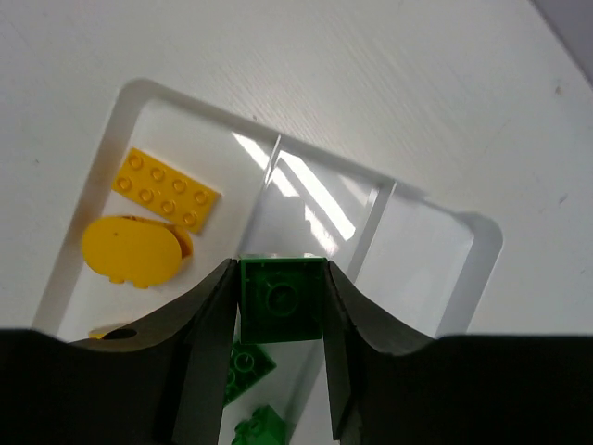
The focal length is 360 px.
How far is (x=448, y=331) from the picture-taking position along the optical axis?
26.4 cm

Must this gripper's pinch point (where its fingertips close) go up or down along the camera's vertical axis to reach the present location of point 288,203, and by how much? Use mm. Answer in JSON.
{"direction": "up", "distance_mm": 34}

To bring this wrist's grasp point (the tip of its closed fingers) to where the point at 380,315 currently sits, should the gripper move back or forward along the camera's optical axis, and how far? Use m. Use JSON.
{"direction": "back", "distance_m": 0.059}

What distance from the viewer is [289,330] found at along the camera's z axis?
144mm

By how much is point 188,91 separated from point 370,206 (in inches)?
6.06

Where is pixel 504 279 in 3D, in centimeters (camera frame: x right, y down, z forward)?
(15.6, 3.9, 27.1)

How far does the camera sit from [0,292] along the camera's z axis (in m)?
0.259

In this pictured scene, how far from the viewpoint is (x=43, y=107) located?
25.5 cm

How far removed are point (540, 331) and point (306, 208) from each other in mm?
203

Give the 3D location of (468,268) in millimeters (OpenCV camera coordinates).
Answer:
(127, 30, 267)

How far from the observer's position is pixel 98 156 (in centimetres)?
22.8

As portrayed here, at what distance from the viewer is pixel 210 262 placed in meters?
0.261

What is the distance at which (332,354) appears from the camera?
0.334ft

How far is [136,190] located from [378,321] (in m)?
0.203

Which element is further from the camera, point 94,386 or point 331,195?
point 331,195

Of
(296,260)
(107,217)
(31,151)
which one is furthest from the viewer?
(31,151)

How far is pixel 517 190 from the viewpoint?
269mm

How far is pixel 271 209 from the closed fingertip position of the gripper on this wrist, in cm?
11.6

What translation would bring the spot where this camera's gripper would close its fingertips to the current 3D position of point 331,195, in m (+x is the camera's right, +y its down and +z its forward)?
(0.031, -0.040, 0.112)

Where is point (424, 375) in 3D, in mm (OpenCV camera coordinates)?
(14, 17, 41)

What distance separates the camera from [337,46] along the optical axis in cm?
25.9

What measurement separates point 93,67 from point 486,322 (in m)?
0.343

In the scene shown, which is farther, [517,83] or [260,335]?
[517,83]

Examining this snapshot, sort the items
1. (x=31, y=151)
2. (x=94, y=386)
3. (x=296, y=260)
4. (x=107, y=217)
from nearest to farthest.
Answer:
(x=94, y=386) < (x=296, y=260) < (x=107, y=217) < (x=31, y=151)

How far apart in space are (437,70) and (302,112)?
0.340ft

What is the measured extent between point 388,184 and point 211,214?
4.94 inches

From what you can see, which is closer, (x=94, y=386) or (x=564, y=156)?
(x=94, y=386)
